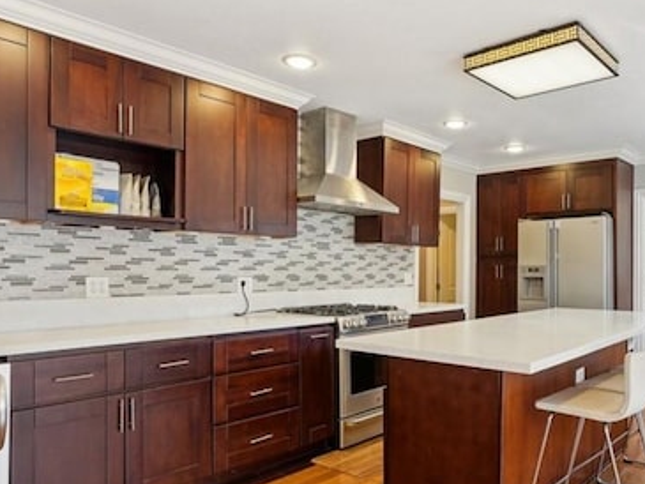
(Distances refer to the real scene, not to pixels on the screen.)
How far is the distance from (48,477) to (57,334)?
0.61 meters

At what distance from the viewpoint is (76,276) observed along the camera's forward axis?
118 inches

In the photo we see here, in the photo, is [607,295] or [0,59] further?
[607,295]

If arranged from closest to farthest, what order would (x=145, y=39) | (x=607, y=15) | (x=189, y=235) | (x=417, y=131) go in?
(x=607, y=15), (x=145, y=39), (x=189, y=235), (x=417, y=131)

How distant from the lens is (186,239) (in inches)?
137

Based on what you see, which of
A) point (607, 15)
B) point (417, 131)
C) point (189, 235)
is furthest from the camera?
point (417, 131)

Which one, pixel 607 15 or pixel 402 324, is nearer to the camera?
pixel 607 15

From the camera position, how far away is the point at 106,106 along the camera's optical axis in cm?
288

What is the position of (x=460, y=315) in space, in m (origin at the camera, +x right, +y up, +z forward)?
(1.23, -0.65, 4.67)

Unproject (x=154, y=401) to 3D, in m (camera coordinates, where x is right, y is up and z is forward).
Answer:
(-0.77, -0.75, 2.61)

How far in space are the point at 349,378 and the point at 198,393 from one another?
1.07m

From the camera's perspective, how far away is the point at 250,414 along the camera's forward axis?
9.79 feet

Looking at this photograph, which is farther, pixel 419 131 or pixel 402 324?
pixel 419 131

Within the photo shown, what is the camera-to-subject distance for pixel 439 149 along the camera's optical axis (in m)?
5.02

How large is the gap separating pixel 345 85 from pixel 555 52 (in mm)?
1355

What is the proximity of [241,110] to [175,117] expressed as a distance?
0.45m

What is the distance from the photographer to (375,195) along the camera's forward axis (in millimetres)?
4187

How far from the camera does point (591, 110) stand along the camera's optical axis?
381cm

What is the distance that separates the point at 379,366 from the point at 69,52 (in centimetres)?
252

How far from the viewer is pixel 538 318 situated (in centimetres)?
317

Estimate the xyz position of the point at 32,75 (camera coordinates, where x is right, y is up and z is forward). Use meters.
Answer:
(-1.27, 0.73, 2.67)

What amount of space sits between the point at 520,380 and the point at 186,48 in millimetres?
2365

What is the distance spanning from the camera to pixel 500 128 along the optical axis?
4379 mm
